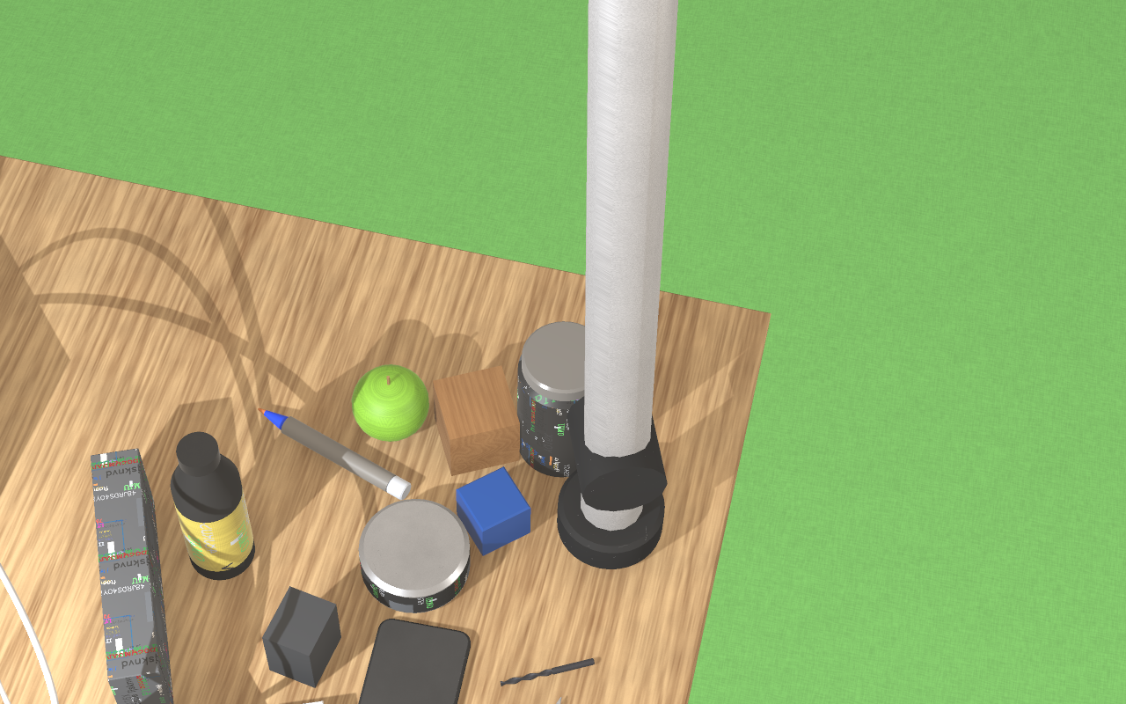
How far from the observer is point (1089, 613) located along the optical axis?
2358 mm

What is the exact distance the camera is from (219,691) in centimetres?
149.9

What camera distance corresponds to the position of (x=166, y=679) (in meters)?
1.463

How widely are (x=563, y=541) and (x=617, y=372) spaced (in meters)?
0.253

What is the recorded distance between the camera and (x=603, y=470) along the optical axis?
1.448 m

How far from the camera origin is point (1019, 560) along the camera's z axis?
239.4 centimetres

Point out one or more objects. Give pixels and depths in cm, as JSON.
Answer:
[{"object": "marker", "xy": [339, 454], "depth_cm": 159.7}]

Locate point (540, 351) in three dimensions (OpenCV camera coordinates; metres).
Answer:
(-0.017, 0.000, 1.520)

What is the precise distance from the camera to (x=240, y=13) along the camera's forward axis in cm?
284.6

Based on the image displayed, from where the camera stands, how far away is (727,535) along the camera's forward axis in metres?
2.403

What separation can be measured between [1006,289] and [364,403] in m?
1.270

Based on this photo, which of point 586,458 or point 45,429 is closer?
point 586,458

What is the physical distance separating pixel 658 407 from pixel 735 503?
0.803 meters

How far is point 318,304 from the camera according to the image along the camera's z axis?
1.695 m

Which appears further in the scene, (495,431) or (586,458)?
(495,431)

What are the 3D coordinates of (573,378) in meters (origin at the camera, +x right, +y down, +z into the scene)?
(0.008, 0.020, 1.507)

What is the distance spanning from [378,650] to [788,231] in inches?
50.58

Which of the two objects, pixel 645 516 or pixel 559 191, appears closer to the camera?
pixel 645 516
